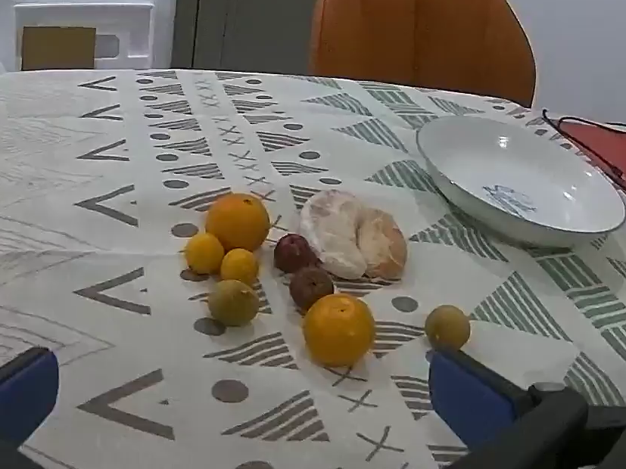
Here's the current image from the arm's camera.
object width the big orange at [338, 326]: 3.8 cm
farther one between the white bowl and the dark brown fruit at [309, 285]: the white bowl
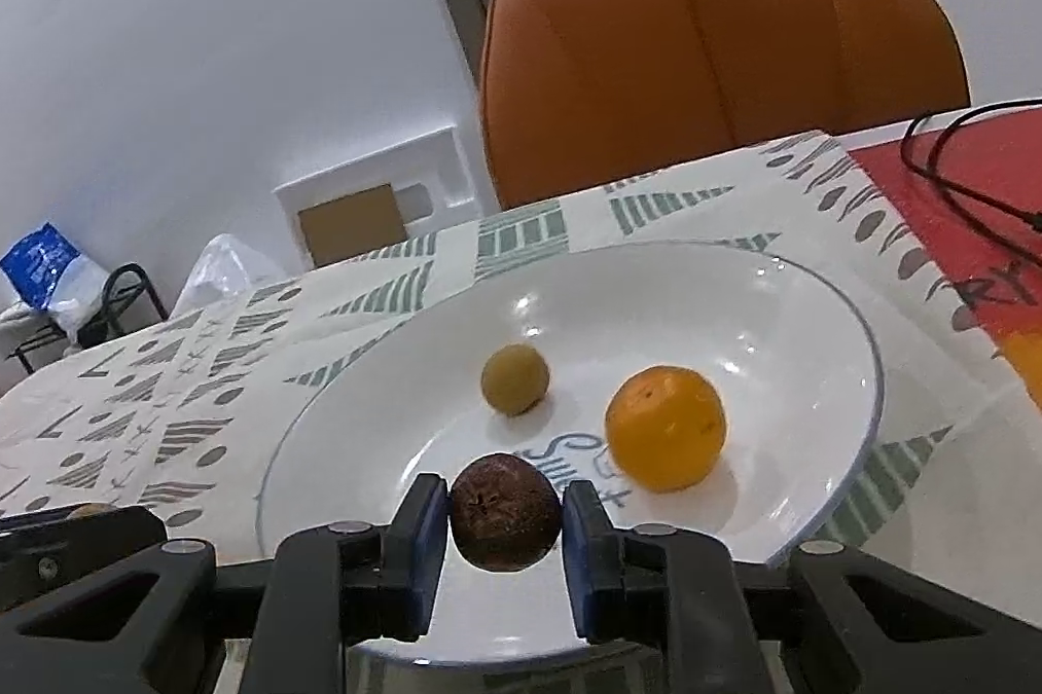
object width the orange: 3.7 cm
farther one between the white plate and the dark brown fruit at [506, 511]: the white plate
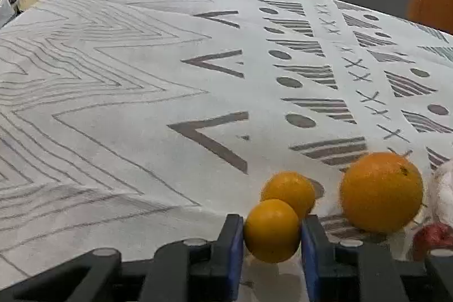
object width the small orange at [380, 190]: 3.9 cm
